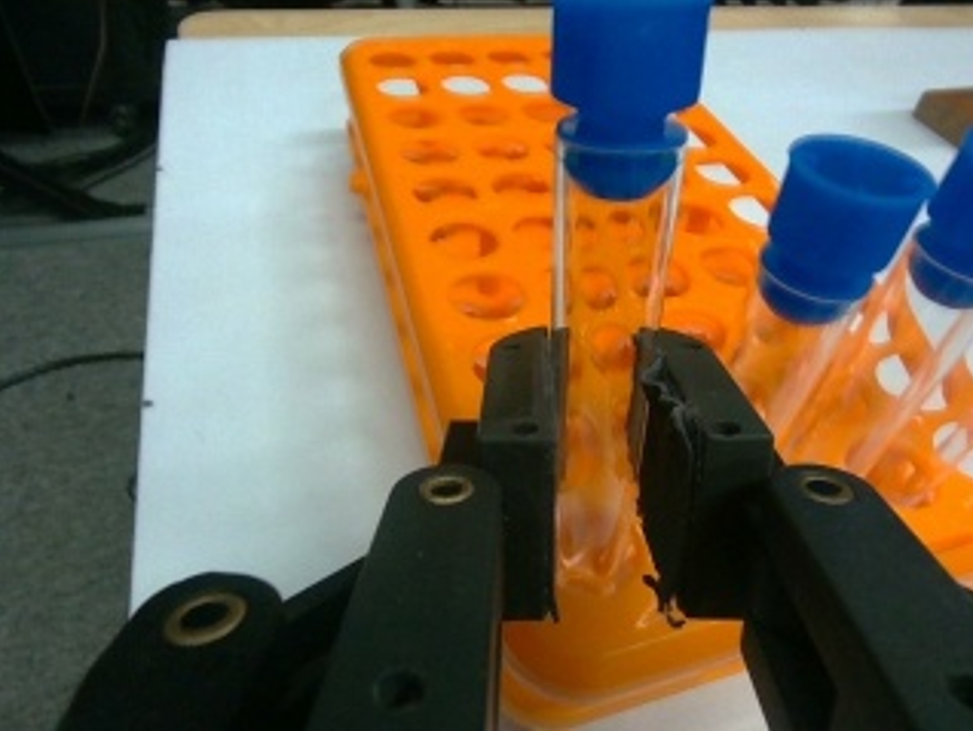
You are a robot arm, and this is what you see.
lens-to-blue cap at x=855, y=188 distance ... 7.8 centimetres
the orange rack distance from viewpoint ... 22.2 centimetres
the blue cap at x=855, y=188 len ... 2.3 centimetres
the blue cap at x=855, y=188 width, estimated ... 1.5 centimetres
